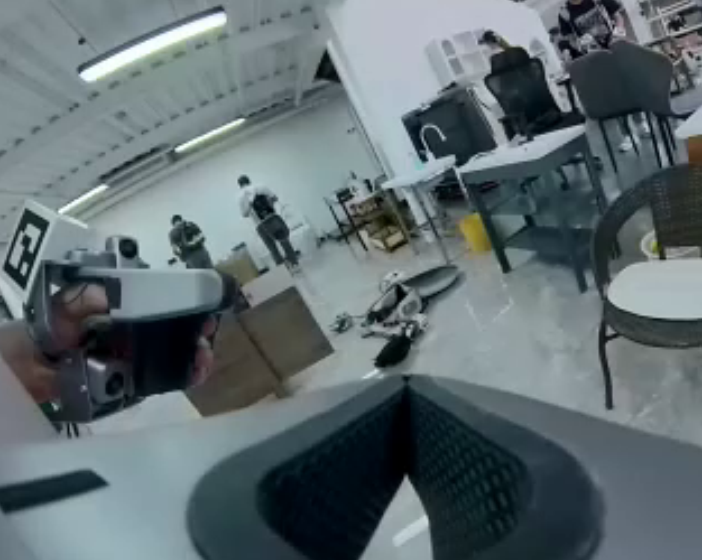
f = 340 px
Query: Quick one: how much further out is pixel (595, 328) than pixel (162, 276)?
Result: Looks like 4 ft.
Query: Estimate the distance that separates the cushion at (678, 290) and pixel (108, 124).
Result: Around 17 ft, point to point.
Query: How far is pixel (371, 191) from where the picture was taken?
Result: It's about 13 ft away.
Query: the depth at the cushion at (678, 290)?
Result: 2 ft or so.
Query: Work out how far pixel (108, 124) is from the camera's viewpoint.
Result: Somewhere near 12 ft.
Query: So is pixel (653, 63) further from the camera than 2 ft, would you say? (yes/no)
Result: Yes
